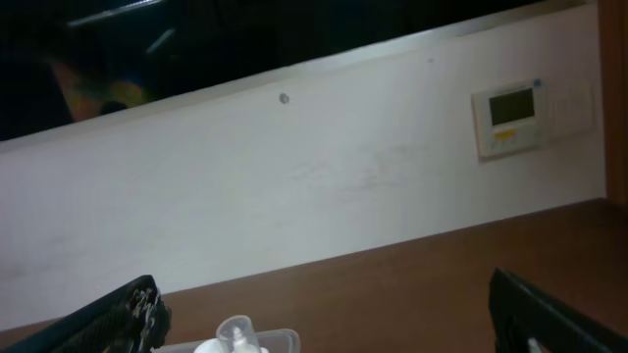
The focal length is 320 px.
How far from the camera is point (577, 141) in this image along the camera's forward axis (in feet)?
2.06

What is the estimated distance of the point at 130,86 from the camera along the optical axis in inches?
23.73

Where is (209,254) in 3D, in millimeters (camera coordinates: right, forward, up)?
(-215, 673, -167)

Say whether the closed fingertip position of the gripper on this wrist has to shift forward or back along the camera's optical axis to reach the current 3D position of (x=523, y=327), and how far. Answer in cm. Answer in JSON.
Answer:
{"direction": "back", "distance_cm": 1.7}

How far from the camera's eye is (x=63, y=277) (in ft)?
2.24

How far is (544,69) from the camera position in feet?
1.96

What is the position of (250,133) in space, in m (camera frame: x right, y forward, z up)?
(-0.118, 0.622, 0.081)

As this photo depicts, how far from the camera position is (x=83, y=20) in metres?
0.58

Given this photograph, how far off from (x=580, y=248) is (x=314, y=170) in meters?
0.46

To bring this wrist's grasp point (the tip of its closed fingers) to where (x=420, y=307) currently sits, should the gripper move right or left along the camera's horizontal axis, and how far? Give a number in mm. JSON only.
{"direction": "right", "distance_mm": 155}

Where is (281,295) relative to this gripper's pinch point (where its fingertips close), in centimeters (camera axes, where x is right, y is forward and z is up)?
(-5.5, 48.6, -18.5)

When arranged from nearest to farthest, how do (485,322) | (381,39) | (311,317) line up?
(485,322) → (311,317) → (381,39)

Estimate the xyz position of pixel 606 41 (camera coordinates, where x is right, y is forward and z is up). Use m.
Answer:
(0.534, 0.571, 0.242)

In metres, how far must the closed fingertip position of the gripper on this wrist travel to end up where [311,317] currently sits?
0.43

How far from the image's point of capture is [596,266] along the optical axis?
445 mm

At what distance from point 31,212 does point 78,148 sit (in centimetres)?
17.5

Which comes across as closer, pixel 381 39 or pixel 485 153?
pixel 381 39

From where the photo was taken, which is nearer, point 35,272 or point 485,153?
point 485,153

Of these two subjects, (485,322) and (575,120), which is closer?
(485,322)

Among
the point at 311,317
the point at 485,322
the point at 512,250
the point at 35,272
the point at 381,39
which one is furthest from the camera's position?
the point at 35,272

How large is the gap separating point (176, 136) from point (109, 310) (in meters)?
0.60

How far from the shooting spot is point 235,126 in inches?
24.38

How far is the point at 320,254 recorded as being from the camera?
26.60 inches

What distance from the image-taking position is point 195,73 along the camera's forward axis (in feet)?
1.96

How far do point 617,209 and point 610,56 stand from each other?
0.28m

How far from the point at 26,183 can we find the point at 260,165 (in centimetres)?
47.8

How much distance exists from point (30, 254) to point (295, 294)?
578 mm
